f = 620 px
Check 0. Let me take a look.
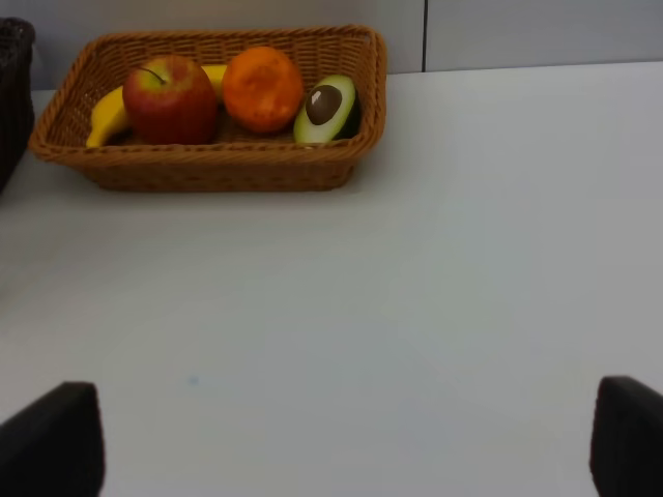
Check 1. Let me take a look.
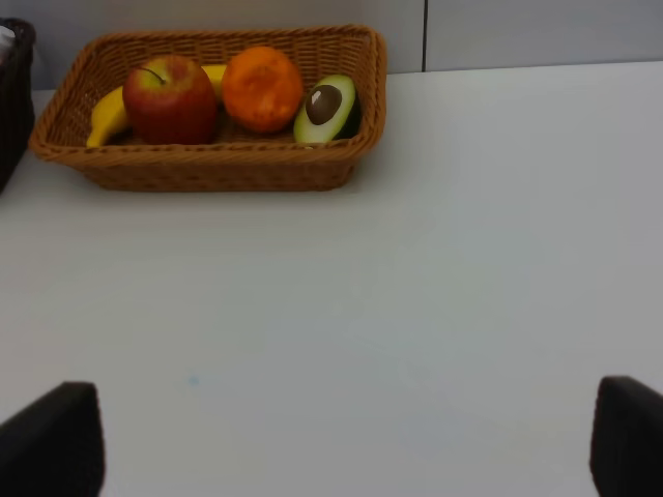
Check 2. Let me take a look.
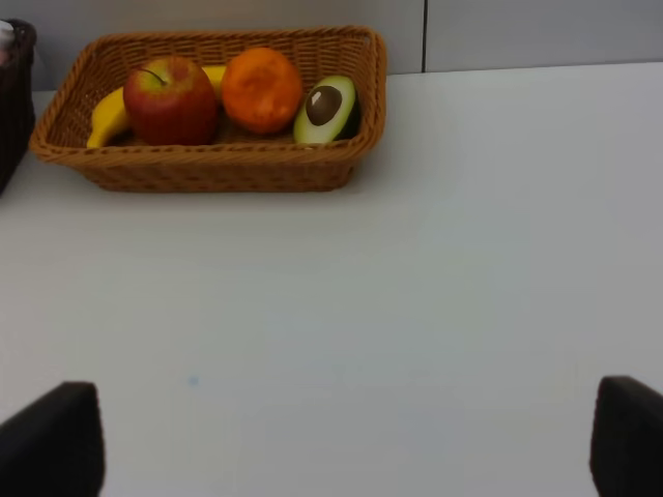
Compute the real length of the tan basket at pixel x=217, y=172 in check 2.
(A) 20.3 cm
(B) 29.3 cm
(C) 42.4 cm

B

